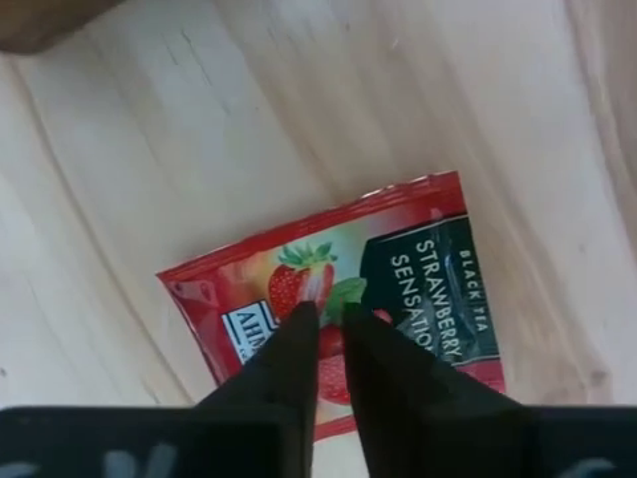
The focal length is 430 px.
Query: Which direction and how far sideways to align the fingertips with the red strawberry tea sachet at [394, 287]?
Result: Just about 1.5 centimetres right.
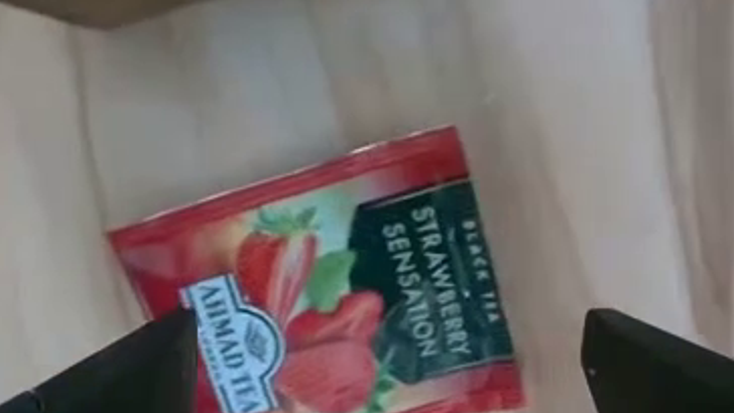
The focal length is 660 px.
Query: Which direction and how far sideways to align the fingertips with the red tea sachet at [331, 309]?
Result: Just about 1.0 centimetres left.
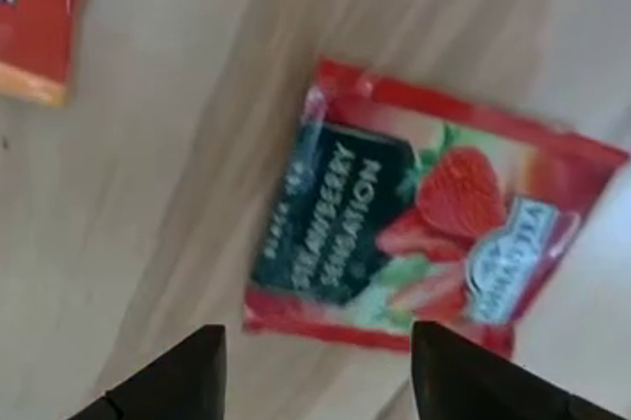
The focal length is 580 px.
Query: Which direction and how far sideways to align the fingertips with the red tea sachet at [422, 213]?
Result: Just about 2.6 centimetres right.
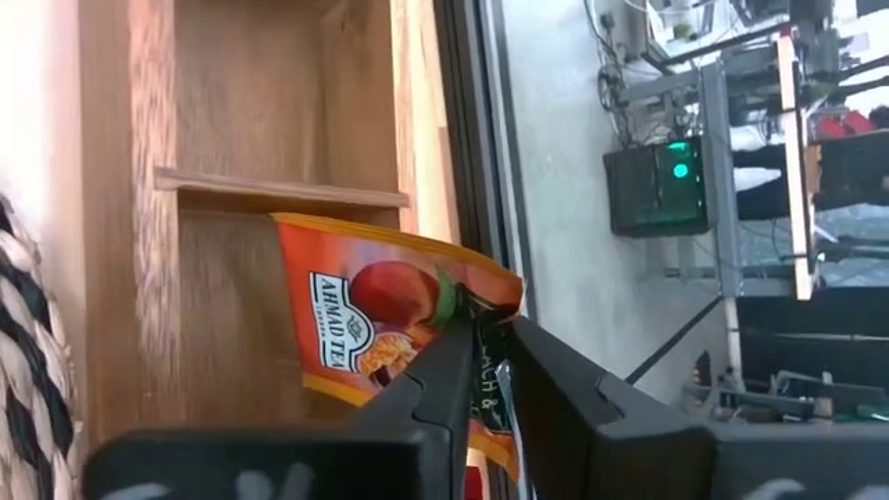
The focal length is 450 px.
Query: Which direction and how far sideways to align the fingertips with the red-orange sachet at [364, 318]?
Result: Just about 3.0 centimetres left.
